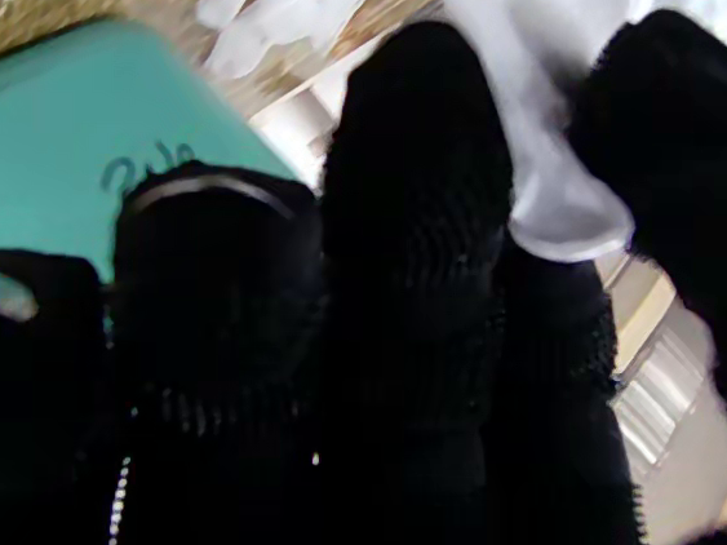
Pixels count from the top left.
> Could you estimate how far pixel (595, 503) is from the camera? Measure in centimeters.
10.0
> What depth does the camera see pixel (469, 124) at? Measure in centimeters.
8.7
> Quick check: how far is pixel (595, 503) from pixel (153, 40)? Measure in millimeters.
271
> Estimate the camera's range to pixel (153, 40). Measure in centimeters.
30.2
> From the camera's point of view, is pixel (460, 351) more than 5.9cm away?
yes
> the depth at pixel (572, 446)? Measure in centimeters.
10.1
